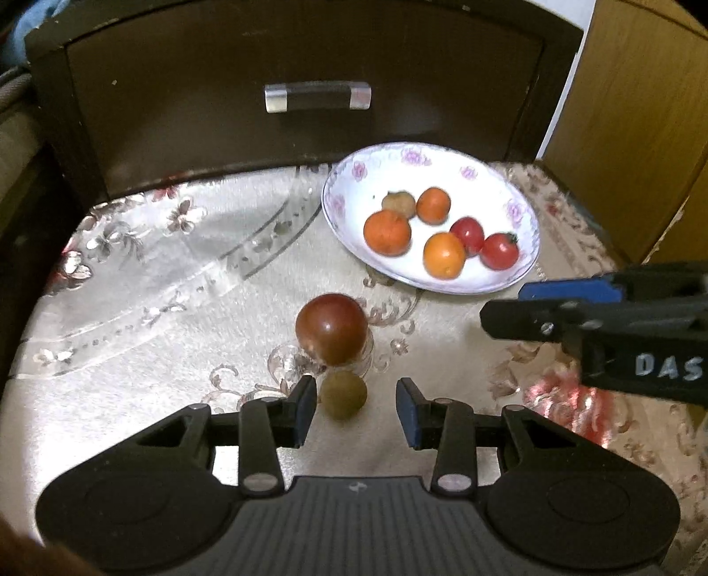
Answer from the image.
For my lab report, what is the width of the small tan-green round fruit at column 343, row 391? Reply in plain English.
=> Edge to edge, the small tan-green round fruit at column 343, row 391 spans 26 mm.
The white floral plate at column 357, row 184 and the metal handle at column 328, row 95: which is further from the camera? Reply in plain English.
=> Between the metal handle at column 328, row 95 and the white floral plate at column 357, row 184, the one that lies farther from the camera is the white floral plate.
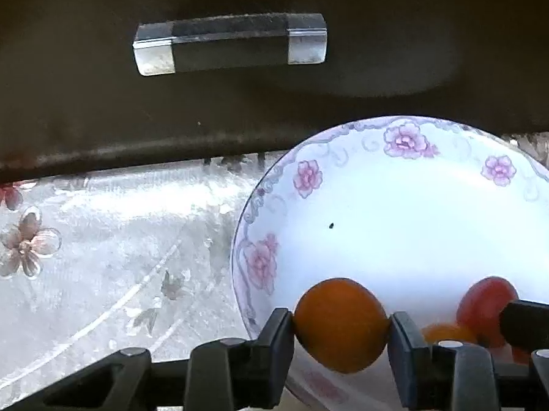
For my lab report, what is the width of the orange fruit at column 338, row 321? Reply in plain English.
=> Edge to edge, the orange fruit at column 338, row 321 spans 31 mm.
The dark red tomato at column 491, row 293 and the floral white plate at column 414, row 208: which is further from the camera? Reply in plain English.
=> Between the floral white plate at column 414, row 208 and the dark red tomato at column 491, row 293, the one that lies farther from the camera is the floral white plate.
